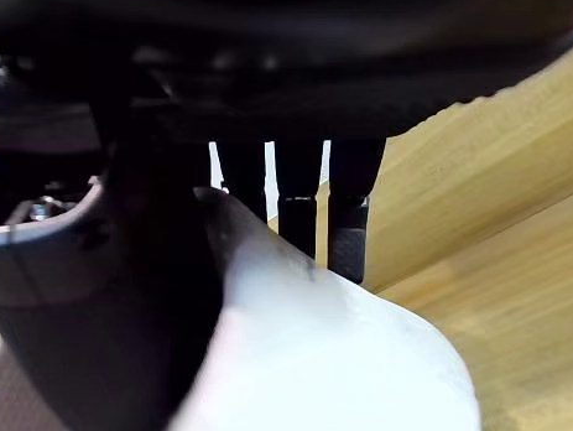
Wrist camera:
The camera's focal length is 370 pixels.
Q1. Could you estimate how far point (491, 339) is from the camera? (Unit: inches)
A1. 4.9

Q2. Point (88, 124) is how far from the camera? (Unit: inches)
A2. 2.0

Q3. Which is nearest the camera out of point (16, 369) and point (427, 391)?
A3. point (16, 369)

Q4. How much more distant from the viewpoint is point (457, 383) than point (30, 97)? (Unit: inches)
A4. 2.1

Q5. What depth would a depth sensor at the camera report for point (223, 309)? (Unit: inches)
A5. 2.7

Q6. Tell me the distance between point (30, 97) and point (88, 124). (Unit: inches)
A6. 0.3

